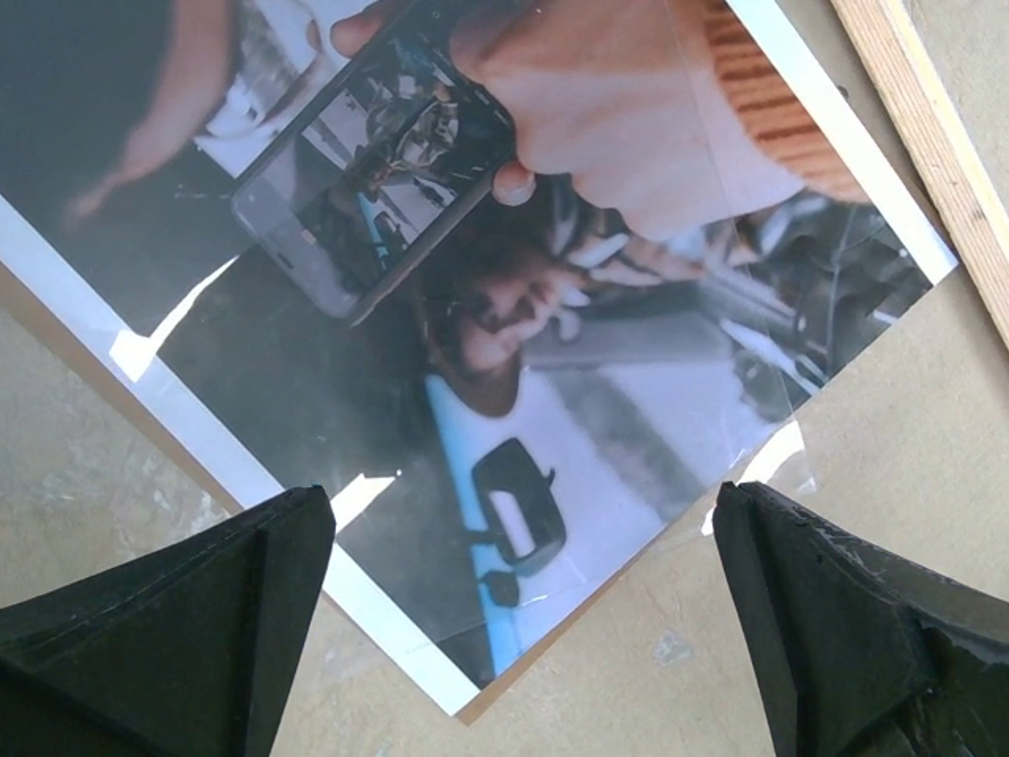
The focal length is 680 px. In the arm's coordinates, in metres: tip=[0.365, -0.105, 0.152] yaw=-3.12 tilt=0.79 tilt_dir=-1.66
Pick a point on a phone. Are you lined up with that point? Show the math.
Phone: at (369, 177)
Where the gripper would land if lowered vertically: (508, 430)
Error right in the image ~ -0.055 m
Error up in the image ~ 0.100 m
Image right, in the arm's axes = (cos(yaw), sin(yaw)) = (cos(-3.12), sin(-3.12)) = (-1.000, -0.022)
Image up, in the arm's axes = (-sin(yaw), cos(yaw)) = (0.022, -1.000)
Move = error right * image right + error up * image up = -0.055 * (-1.000, -0.022) + 0.100 * (0.022, -1.000) = (0.057, -0.099) m
Goal = tip + move = (0.365, -0.105) + (0.057, -0.099) = (0.422, -0.204) m
Distance to move = sqrt(0.057**2 + (-0.099)**2) = 0.114 m
Lined up (within 0.02 m)? 0.114 >= 0.02, so no
